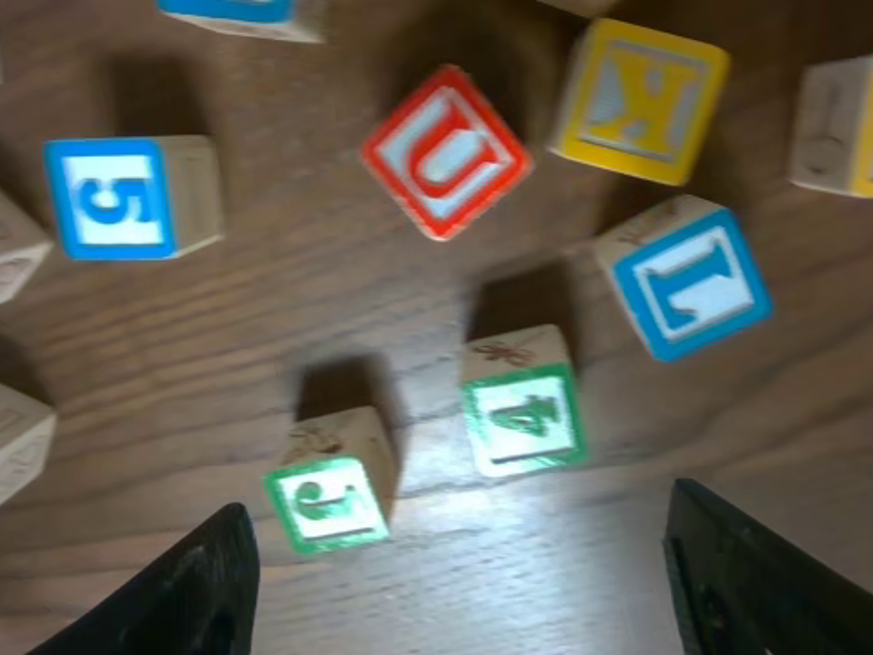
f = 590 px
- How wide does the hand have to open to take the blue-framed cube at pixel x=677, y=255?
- 3.2 centimeters
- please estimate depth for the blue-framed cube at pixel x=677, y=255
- 14.2 centimeters
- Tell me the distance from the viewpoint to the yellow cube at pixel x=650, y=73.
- 13.0 centimeters
